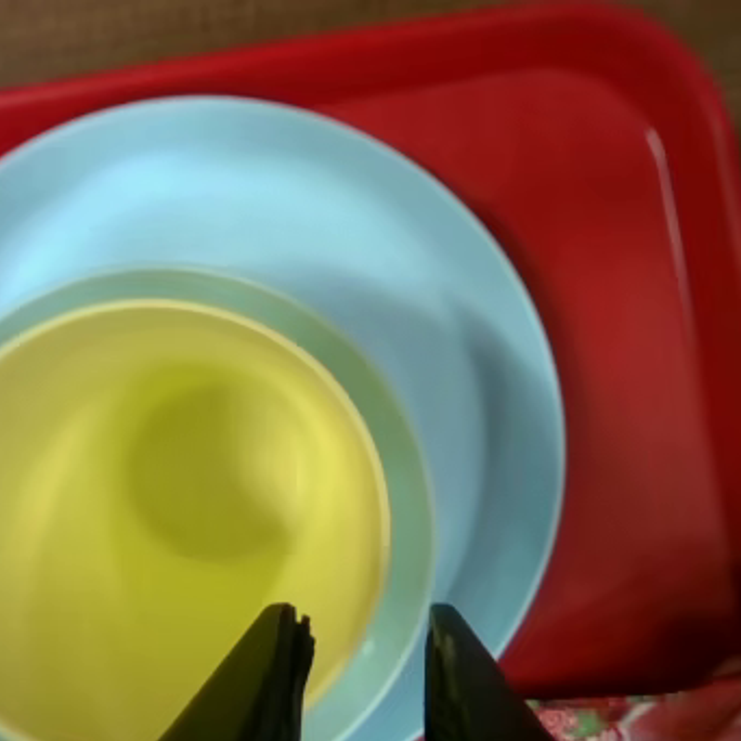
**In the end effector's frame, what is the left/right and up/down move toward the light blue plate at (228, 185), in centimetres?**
left 3.8 centimetres, up 3.8 centimetres

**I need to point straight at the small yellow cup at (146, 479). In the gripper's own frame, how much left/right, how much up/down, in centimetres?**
left 5.5 centimetres, down 2.5 centimetres

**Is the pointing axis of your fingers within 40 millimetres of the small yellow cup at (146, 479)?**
nope

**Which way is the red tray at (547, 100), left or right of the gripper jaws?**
right

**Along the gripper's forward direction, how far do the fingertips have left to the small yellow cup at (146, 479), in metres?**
0.078 metres

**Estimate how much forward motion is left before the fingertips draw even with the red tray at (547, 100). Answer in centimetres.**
15.6 centimetres

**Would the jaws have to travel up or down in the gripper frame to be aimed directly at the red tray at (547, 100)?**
up

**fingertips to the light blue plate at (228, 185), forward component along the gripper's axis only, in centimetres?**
12.9 centimetres

